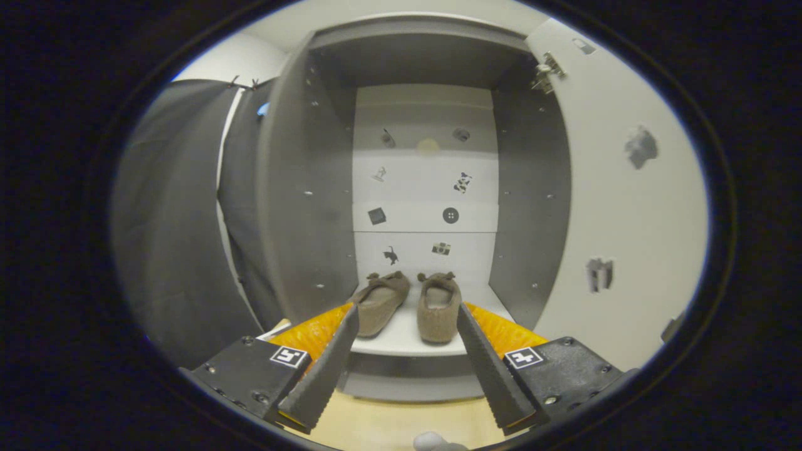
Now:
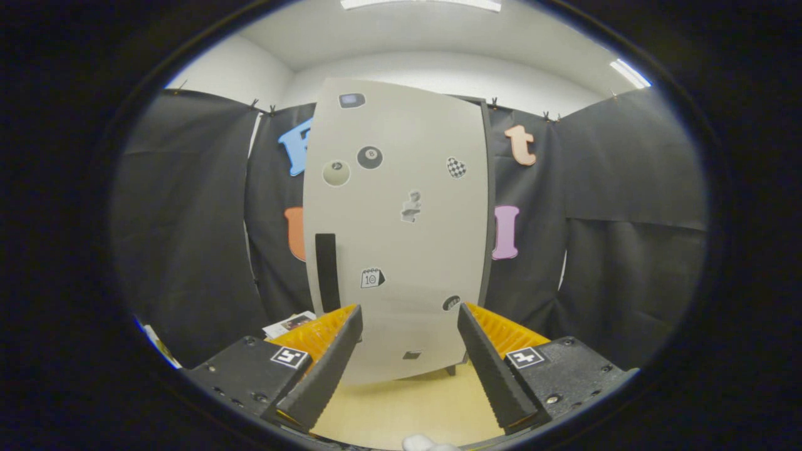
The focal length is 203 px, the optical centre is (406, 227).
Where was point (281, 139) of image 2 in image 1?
[259, 112]
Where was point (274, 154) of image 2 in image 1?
[253, 129]
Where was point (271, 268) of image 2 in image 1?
[253, 265]
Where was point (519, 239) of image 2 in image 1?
hidden
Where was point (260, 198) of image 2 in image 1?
[237, 181]
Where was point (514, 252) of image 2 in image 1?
hidden
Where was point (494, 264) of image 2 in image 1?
hidden
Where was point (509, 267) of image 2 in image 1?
hidden
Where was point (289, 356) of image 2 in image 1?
on the gripper
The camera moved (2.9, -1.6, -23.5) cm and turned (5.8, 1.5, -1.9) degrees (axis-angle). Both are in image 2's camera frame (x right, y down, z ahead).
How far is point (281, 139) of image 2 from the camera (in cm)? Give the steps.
Same point in image 1: (259, 112)
Lens distortion: too large to triangulate
Depth ≈ 86.4 cm
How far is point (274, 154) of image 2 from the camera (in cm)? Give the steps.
Same point in image 1: (253, 129)
Lens distortion: too large to triangulate
Depth ≈ 86.7 cm
